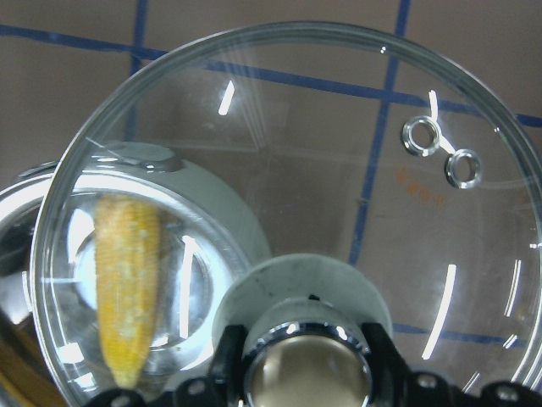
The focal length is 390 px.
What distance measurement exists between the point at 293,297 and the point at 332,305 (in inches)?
0.59

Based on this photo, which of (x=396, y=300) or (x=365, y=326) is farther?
(x=396, y=300)

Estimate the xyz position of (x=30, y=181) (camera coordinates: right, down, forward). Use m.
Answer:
(-0.161, -0.015, 0.261)

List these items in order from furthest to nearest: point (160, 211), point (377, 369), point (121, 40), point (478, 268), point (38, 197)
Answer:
point (478, 268), point (121, 40), point (38, 197), point (160, 211), point (377, 369)

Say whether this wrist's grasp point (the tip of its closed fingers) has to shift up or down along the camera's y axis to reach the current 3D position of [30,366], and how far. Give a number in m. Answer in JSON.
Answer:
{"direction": "down", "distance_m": 0.077}

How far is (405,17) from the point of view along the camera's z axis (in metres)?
0.373

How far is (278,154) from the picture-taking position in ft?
1.267

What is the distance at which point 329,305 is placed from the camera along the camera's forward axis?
14.6 centimetres

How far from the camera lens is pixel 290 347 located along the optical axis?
125 millimetres

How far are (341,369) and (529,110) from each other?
38.2 cm

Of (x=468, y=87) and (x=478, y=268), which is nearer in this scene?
(x=468, y=87)

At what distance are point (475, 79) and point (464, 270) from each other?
29.1 cm

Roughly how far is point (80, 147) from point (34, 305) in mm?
79

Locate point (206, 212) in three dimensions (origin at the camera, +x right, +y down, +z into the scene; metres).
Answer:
(-0.040, 0.005, 0.238)

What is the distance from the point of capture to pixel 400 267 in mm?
416

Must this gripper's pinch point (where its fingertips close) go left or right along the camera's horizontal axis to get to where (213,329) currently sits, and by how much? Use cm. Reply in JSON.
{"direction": "left", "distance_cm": 3.5}

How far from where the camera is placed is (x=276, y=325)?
0.131 meters

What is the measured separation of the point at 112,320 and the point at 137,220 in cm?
5.5

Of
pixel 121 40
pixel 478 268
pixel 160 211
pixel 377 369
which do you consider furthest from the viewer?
pixel 478 268

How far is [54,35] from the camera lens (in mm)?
369

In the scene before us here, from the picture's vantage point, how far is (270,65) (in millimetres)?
378

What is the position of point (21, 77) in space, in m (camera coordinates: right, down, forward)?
(-0.240, -0.121, 0.375)

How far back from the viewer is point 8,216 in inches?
10.64

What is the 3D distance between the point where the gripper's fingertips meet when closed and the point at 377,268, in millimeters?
274

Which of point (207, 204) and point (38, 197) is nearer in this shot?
point (207, 204)

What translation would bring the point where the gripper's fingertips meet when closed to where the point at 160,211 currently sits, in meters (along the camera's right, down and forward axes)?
(-0.075, -0.053, 0.062)
